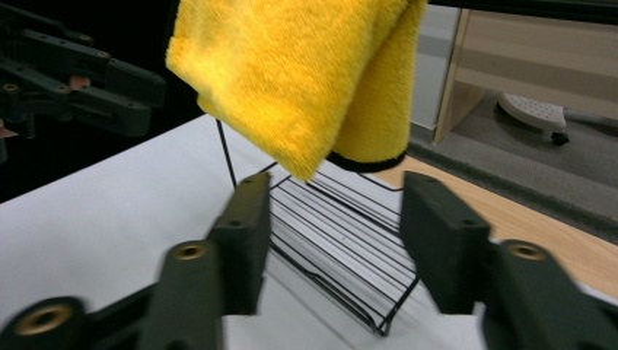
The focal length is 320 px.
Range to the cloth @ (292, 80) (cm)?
roughly 13.8 centimetres
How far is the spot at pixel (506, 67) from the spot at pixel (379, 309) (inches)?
roughly 48.9 inches
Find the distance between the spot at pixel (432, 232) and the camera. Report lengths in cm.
roughly 7.8 centimetres
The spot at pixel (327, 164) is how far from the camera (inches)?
roughly 18.7 inches
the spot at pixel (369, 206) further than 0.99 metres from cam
no
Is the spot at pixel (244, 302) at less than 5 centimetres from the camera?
no
